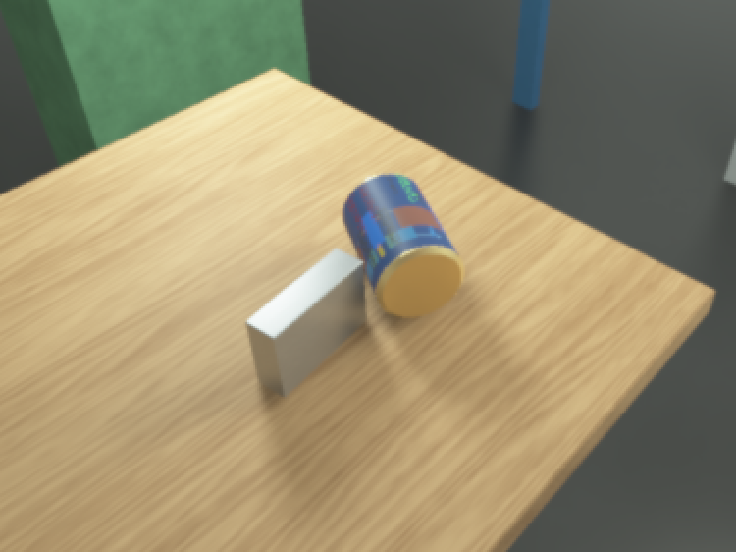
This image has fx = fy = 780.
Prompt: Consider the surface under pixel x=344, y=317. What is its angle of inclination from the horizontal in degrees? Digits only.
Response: 90

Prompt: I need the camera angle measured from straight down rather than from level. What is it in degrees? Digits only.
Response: 47

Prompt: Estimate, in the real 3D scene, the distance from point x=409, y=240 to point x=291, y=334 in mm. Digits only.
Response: 116

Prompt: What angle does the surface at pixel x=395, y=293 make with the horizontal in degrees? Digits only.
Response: 90

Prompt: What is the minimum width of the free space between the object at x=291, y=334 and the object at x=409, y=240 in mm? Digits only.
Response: 6

